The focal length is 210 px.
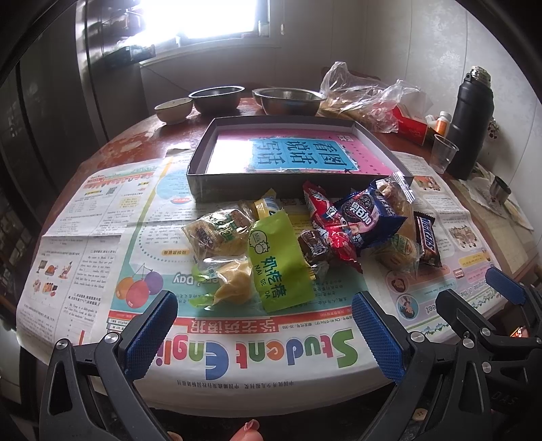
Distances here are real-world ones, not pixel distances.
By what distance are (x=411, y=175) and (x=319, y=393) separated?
11.35 inches

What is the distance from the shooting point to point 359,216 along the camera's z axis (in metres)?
0.195

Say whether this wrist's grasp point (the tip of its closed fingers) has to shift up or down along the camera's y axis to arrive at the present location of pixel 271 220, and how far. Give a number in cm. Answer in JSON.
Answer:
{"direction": "up", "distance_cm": 4.4}

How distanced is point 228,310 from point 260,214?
0.091 meters

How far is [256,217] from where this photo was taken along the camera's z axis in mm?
206

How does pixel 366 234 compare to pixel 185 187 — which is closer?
pixel 366 234

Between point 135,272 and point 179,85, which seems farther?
point 179,85

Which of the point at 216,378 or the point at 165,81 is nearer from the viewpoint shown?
the point at 216,378

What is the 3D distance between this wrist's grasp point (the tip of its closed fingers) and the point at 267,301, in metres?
0.039

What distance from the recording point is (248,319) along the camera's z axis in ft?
0.515

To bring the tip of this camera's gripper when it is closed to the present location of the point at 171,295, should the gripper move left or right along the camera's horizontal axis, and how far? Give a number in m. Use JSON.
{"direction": "left", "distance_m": 0.052}

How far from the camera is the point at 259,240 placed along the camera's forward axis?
165 mm

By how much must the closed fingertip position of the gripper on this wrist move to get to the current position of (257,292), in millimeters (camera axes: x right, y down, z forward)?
(-7, 13, 34)

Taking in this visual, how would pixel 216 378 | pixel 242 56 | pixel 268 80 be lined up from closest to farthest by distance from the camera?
pixel 216 378, pixel 242 56, pixel 268 80

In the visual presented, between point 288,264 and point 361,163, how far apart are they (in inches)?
9.59

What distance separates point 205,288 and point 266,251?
0.210ft

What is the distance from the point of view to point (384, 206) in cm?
18.4

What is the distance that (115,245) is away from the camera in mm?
202

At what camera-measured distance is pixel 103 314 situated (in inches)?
5.70

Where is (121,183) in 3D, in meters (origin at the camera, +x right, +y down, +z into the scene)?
(-0.253, -0.085, 0.293)

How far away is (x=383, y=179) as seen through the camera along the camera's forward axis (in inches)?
8.42

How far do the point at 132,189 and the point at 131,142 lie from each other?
260 millimetres

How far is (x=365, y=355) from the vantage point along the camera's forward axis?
0.132m

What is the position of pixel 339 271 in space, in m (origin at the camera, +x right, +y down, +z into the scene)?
(0.068, 0.037, 0.186)

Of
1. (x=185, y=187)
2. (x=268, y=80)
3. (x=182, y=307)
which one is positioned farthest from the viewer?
(x=268, y=80)

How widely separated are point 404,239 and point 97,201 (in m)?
0.440

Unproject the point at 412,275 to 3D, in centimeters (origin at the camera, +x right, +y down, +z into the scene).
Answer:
(15.4, 4.5, 17.9)
